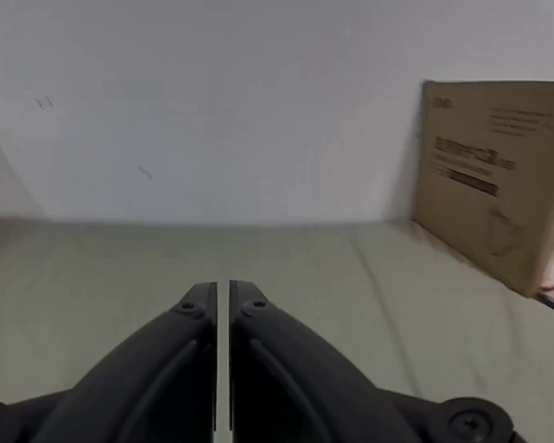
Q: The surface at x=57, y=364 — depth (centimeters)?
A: 45.4 cm, roughly.
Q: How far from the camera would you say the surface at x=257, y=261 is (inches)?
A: That's 35.5 in.
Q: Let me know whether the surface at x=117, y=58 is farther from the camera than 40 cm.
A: yes
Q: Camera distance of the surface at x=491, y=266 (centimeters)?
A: 86.4 cm from the camera.
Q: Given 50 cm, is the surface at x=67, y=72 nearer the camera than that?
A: no
